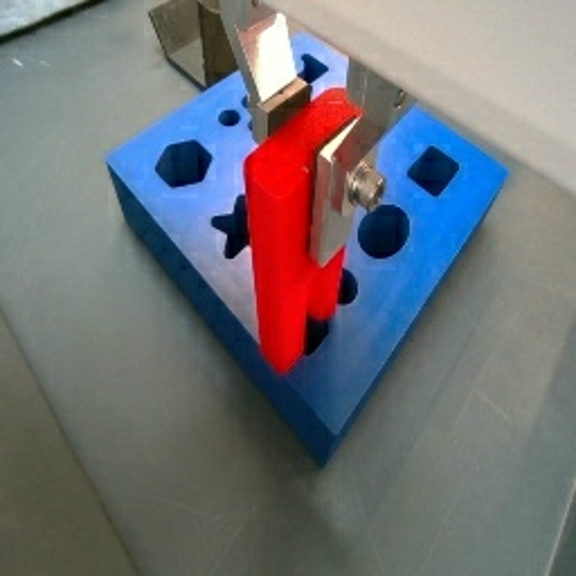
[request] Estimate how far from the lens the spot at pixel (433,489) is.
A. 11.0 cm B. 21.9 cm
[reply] B
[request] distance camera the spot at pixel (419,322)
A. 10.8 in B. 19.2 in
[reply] A
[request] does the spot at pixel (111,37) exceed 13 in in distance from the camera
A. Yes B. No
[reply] A
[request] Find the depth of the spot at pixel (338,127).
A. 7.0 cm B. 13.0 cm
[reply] B
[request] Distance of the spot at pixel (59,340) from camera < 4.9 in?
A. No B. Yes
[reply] A
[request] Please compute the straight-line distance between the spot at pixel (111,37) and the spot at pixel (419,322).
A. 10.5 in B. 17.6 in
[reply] B
